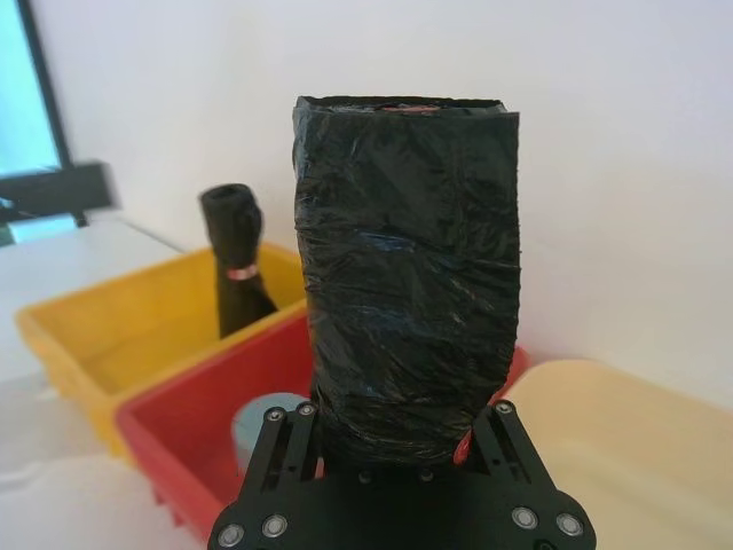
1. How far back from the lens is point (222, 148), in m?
Point (222, 148) sits about 0.518 m away.
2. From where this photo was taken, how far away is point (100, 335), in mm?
It's roughly 430 mm from the lens.
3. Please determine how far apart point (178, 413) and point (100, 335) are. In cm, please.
Close to 18.0 cm.
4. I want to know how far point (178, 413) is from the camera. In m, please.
Depth: 0.308 m.
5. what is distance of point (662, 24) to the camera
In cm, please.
Close to 24.3 cm.
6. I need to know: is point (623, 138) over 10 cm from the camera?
Yes.
